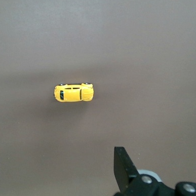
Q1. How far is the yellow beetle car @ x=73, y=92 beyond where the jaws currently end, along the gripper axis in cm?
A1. 34.7 centimetres.

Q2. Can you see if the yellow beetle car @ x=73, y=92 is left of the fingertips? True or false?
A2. False.

